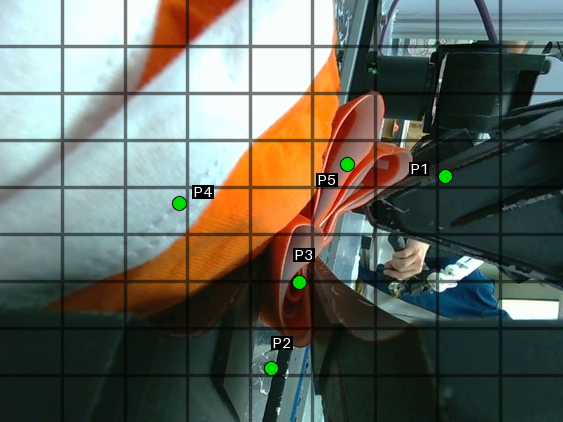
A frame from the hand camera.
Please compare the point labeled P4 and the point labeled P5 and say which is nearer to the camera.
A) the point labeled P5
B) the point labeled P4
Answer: B
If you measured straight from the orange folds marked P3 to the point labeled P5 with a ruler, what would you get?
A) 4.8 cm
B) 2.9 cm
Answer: A
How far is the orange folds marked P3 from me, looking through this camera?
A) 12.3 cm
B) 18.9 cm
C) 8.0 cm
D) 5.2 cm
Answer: A
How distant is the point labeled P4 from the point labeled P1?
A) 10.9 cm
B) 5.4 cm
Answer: A
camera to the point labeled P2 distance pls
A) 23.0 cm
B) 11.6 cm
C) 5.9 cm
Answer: A
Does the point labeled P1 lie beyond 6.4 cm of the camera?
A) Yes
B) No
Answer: A
